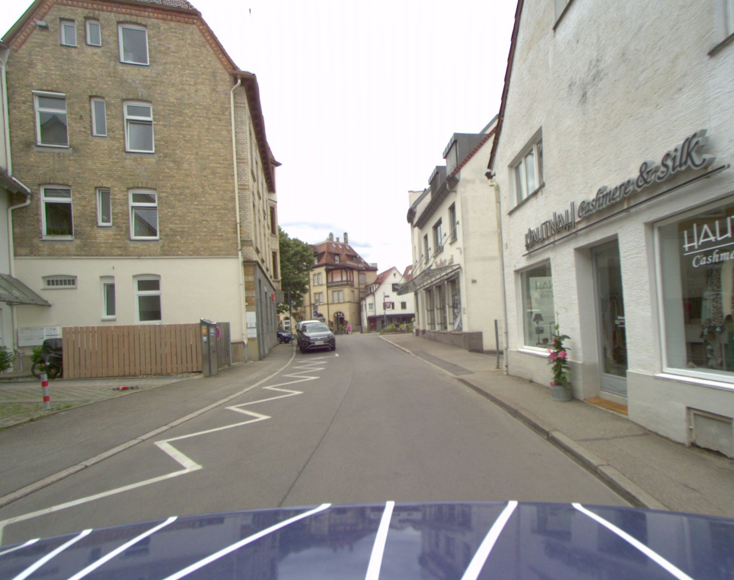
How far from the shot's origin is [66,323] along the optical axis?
1397cm

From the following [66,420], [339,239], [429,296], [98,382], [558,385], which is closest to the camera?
[558,385]

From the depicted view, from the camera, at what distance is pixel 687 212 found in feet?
10.6

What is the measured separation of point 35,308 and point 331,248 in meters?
51.9

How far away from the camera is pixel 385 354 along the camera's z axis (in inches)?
664

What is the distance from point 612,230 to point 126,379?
12365 millimetres

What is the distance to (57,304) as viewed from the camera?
14.0 m

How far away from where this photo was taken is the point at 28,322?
13.8 metres

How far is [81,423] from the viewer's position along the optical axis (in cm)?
661

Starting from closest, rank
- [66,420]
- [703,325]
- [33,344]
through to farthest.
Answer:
[703,325] → [66,420] → [33,344]

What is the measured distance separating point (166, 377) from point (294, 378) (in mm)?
3891

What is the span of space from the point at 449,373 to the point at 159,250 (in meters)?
12.0

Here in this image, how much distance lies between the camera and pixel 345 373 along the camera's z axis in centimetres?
1131

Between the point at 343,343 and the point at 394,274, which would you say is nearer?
the point at 343,343

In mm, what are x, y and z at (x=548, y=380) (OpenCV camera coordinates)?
(3151, 1573, 5975)

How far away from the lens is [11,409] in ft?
25.2

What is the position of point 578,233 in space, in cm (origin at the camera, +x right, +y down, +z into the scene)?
(302, -79, 505)

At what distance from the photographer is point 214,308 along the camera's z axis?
14.9m

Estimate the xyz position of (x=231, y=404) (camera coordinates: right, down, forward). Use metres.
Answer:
(-2.89, 2.49, 7.86)

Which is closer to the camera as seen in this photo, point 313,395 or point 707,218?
point 707,218

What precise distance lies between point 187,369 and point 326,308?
48968 millimetres

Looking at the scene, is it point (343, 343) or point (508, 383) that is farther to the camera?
point (343, 343)

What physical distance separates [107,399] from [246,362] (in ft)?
21.0
